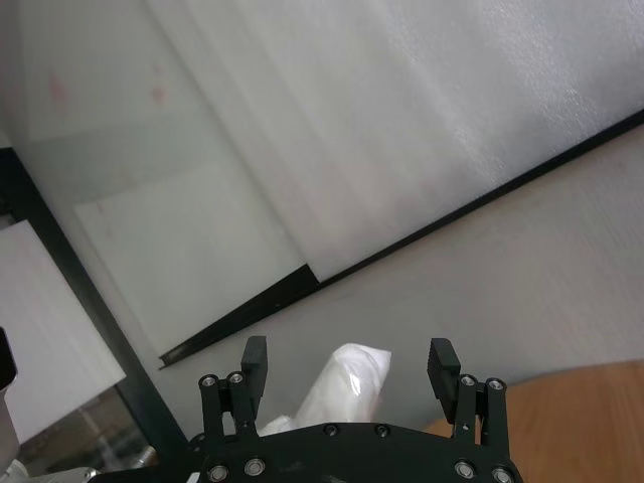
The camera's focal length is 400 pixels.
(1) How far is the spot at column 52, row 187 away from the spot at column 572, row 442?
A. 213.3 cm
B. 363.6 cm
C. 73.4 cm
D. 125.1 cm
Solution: A
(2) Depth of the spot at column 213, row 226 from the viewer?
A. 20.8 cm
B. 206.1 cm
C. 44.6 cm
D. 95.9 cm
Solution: D
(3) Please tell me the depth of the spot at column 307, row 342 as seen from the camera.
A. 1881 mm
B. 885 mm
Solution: B
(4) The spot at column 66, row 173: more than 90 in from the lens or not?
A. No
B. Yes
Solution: A
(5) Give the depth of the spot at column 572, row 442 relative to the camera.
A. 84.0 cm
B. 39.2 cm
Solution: B
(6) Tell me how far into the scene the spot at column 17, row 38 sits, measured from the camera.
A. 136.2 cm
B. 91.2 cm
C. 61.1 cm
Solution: A
